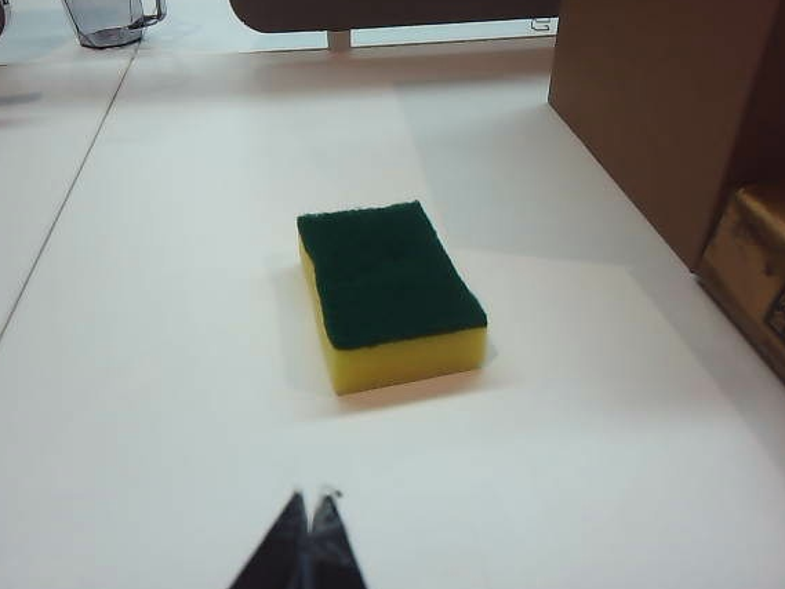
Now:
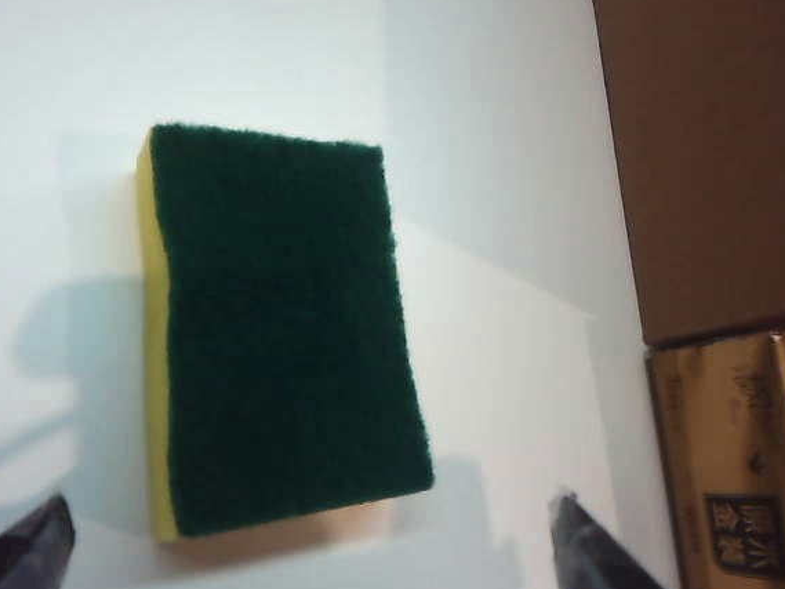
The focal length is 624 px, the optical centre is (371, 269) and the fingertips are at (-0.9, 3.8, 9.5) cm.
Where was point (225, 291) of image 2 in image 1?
[342, 265]
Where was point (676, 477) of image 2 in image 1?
[745, 328]
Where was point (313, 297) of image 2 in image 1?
[392, 260]
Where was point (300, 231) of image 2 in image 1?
[377, 238]
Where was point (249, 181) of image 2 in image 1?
[346, 226]
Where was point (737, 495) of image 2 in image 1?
[774, 298]
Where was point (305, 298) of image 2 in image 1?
[387, 261]
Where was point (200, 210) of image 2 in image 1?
[324, 240]
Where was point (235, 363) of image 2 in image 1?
[352, 288]
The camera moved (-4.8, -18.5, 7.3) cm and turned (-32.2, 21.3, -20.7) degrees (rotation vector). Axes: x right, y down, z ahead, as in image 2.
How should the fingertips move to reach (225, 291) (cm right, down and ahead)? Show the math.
Match in image 1: (342, 265)
Lens distortion: small
Corrected for the turn = (342, 265) rotated by (32.2, -21.3, 20.7) degrees = (143, -214)
Shift in y = -214 - 291 = -505 px
Pixels from centre = -214 - 269 = -483 px
Depth = (focal length * move down - pixels from centre * move ahead) / shift = (624 * (-18.5) - (-483) * 7.3) / (-505) = (-11544 - (-3525.9)) / (-505) = -8018.1 / (-505) = 15.9 cm
Right of the camera = (x - centre x) * depth / focal length = (225 - 371) * 15.9 / 624 = -3.7 cm
Down from the camera = (y - centre y) * depth / focal length = (291 - 269) * 15.9 / 624 = 0.6 cm
Offset = (right, down, depth) - fingertips = (-3.7, 0.6, 15.9) - (-0.9, 3.8, 9.5) = (-2.8, -3.2, 6.4) cm
Would closing now pinch that exact spot? no
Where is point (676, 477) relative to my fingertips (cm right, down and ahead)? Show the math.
Match in image 1: (745, 328)
Lens distortion: small
Corrected for the turn = (745, 328) rotated by (32.2, -21.3, 20.7) degrees = (510, 61)
Shift in y = 61 - 477 = -416 px
Pixels from centre = 61 - 269 = -208 px
Depth = (focal length * move down - pixels from centre * move ahead) / shift = (624 * (-18.5) - (-208) * 7.3) / (-416) = (-11544 - (-1518.4)) / (-416) = -10025.6 / (-416) = 24.1 cm
Right of the camera = (x - centre x) * depth / focal length = (676 - 371) * 24.1 / 624 = 11.8 cm
Down from the camera = (y - centre y) * depth / focal length = (477 - 269) * 24.1 / 624 = 8.0 cm
Offset = (right, down, depth) - fingertips = (11.8, 8.0, 24.1) - (-0.9, 3.8, 9.5) = (12.7, 4.2, 14.6) cm
Would closing now pinch that exact spot? no
